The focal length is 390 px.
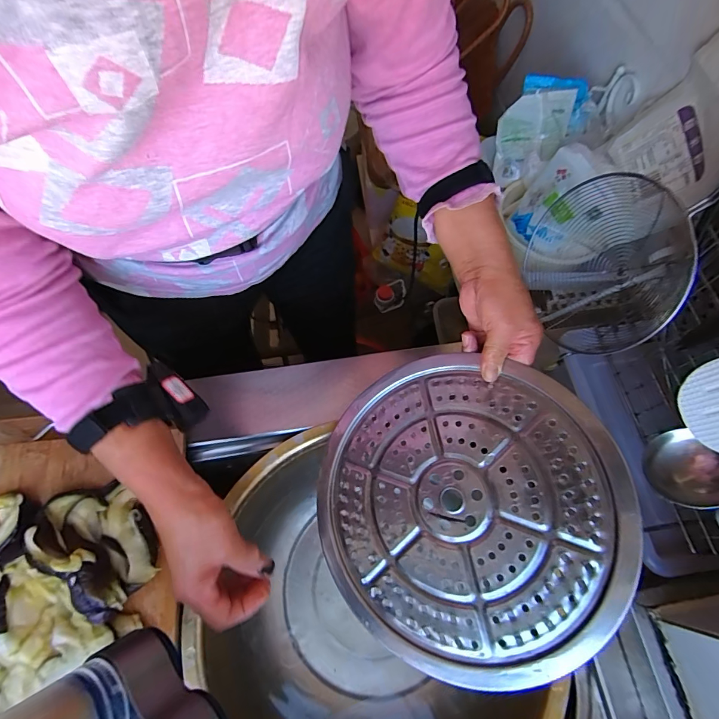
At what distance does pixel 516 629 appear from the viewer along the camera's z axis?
0.318 meters

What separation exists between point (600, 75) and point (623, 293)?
1.114ft

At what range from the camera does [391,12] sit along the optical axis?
0.917ft

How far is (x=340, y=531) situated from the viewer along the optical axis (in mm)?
406

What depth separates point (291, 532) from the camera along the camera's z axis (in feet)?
1.758

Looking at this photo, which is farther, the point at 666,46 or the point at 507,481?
the point at 666,46

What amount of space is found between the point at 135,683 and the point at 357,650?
29.2 centimetres

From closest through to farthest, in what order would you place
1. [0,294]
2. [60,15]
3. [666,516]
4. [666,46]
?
[60,15], [0,294], [666,516], [666,46]

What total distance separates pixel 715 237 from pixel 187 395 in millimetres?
479

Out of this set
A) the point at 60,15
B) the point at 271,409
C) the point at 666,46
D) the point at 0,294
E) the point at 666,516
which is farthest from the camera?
the point at 271,409

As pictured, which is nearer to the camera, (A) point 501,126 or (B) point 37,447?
(B) point 37,447

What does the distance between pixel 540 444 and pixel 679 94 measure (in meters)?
0.465

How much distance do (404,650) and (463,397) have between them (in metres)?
0.236

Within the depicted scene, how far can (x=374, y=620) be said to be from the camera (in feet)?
1.202

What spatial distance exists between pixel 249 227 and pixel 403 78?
19.3 centimetres

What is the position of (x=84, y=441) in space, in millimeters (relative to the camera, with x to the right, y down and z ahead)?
(-218, 65, 309)

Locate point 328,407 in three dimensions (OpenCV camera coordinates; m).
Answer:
(-0.057, 0.089, 0.719)

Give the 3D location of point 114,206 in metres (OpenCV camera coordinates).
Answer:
(-0.153, -0.095, 0.243)

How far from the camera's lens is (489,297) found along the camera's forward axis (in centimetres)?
36.2

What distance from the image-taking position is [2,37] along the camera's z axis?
15.3 centimetres

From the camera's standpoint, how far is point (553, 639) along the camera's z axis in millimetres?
309

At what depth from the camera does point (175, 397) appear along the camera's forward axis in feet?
1.227
